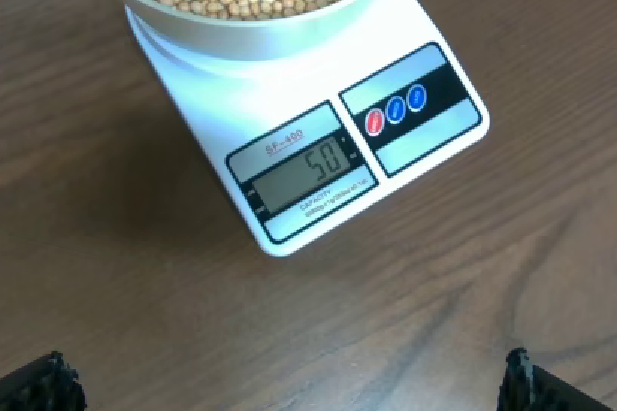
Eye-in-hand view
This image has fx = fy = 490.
In the real world, the longest dimension of the display at pixel <321, 163> is about 2 inches.
